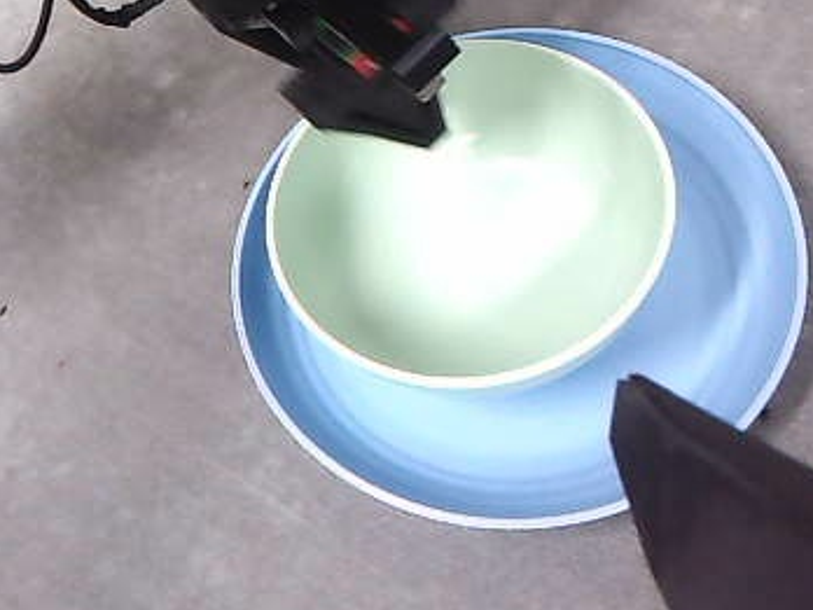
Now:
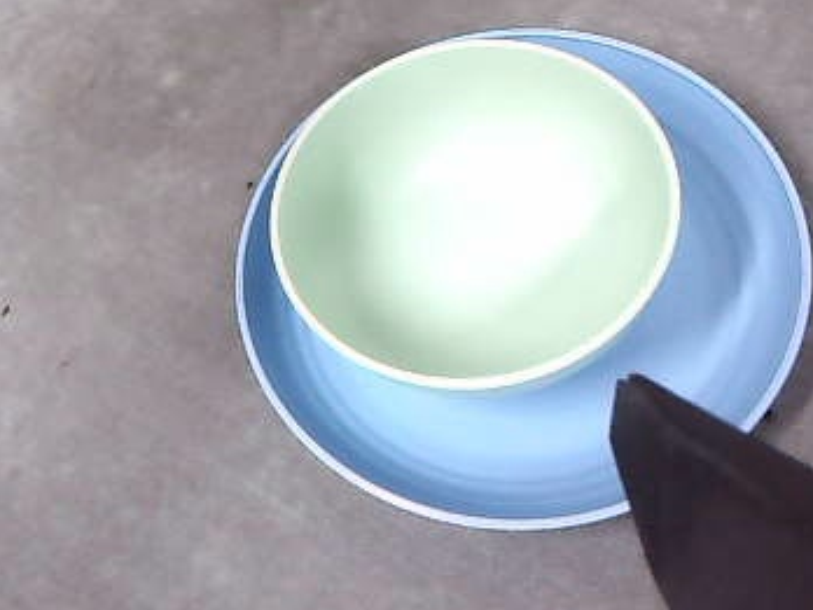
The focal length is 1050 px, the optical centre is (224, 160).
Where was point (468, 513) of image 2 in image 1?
[466, 512]
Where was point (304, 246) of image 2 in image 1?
[300, 246]
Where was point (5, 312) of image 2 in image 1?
[3, 312]
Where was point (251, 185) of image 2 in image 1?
[247, 185]
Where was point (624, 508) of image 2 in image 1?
[623, 507]
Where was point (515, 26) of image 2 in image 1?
[512, 26]
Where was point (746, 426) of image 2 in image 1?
[742, 424]
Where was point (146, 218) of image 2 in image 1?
[143, 218]
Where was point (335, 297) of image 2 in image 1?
[331, 297]
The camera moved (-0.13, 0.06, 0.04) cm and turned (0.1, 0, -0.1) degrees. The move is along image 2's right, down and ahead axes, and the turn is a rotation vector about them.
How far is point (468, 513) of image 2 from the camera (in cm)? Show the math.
In image 1: (466, 512)
Lens distortion: small
With the camera's turn undone = (466, 512) rotated by (-0.1, 0, 0.1) degrees = (466, 514)
Parallax in x = 466 - 468 = -2 px, too small to triangulate
Depth ≈ 35.0 cm
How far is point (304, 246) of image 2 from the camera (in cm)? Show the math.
In image 1: (300, 246)
Lens distortion: small
With the camera's turn undone = (300, 246) rotated by (-0.1, 0, 0.1) degrees = (300, 248)
Parallax in x = 300 - 304 = -4 px, too small to triangulate
Depth ≈ 39.2 cm
